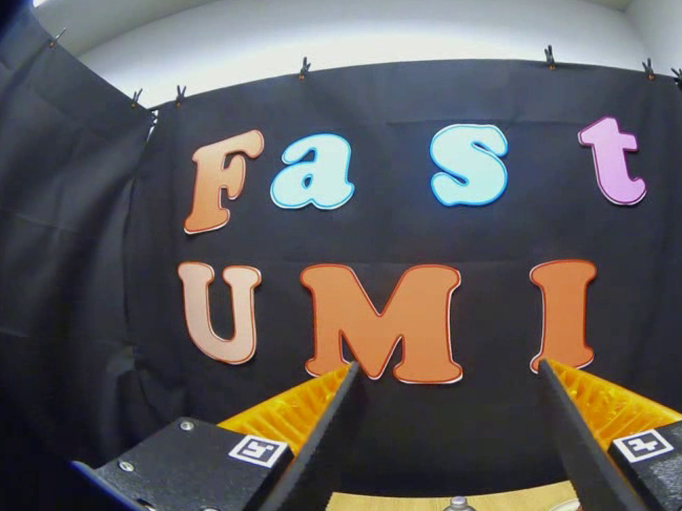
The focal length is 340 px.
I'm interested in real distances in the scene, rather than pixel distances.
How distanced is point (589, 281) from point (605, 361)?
0.707 feet

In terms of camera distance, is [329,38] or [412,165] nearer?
[412,165]

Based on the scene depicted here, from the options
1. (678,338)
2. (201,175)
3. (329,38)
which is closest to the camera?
(678,338)

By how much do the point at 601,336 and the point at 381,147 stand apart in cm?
73.5

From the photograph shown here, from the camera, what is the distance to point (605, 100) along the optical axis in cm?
67.0

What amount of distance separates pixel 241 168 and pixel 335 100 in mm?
358

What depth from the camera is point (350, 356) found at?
28.28 inches

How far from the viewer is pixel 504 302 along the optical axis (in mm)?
645

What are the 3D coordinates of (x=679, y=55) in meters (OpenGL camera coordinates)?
(1.772, 1.310, -0.870)

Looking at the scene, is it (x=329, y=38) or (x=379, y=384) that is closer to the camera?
(x=379, y=384)

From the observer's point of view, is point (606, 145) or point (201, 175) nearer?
point (606, 145)

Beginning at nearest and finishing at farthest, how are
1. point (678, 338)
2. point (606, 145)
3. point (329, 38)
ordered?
point (678, 338), point (606, 145), point (329, 38)

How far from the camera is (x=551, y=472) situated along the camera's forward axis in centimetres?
52.2

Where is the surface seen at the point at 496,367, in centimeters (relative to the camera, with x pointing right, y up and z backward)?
(29.8, -27.3, -61.9)

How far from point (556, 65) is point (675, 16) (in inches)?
61.31

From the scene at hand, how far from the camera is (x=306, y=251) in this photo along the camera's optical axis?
2.693 feet

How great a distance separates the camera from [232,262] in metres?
0.885

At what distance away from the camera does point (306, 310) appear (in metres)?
0.783

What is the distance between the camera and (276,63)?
145.9cm

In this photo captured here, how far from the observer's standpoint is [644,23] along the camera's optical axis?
3.459 ft

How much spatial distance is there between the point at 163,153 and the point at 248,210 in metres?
0.509

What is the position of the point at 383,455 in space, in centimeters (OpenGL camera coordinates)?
(4.9, -50.9, -64.2)

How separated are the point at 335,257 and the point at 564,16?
213.2 centimetres
